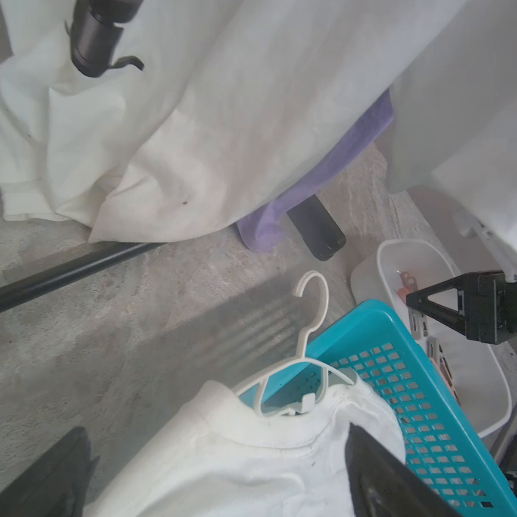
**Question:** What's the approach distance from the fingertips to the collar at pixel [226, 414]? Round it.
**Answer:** About 6 cm, forward only.

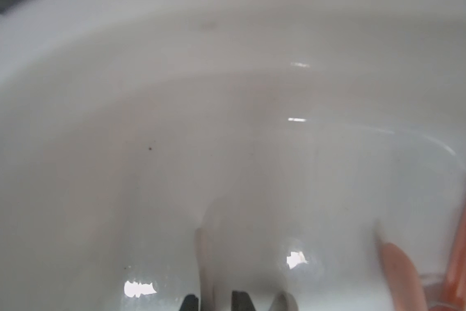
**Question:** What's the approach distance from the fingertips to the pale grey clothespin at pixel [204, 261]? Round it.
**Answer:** About 1 cm, forward only.

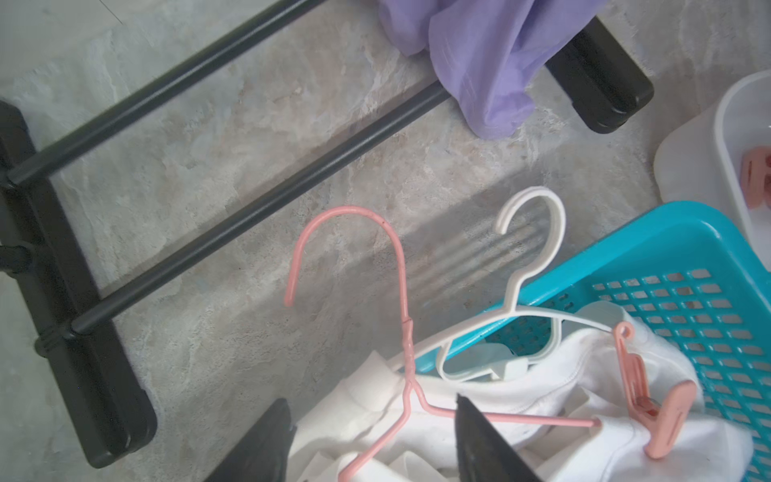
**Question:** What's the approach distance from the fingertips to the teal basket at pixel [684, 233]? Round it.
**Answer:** About 9 cm, forward only.

